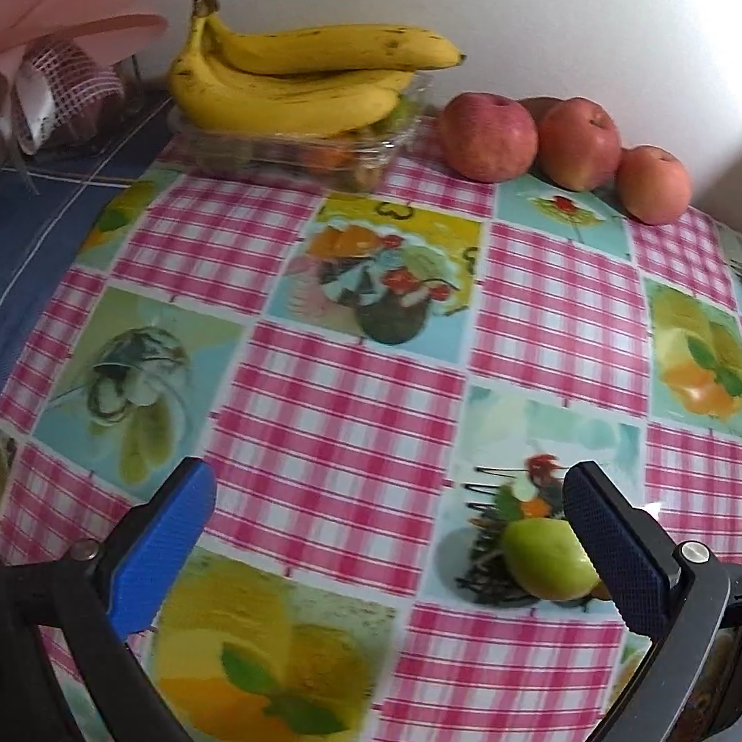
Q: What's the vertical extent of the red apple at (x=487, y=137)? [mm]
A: 58 mm
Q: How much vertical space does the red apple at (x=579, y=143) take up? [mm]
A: 61 mm
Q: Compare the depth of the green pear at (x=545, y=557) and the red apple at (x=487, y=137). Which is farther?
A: The red apple
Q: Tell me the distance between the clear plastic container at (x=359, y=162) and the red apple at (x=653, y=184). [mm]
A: 239 mm
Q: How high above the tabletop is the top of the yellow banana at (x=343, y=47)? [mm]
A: 98 mm
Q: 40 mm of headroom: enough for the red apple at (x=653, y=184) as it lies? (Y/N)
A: N
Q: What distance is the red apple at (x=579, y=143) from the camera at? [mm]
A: 279 mm
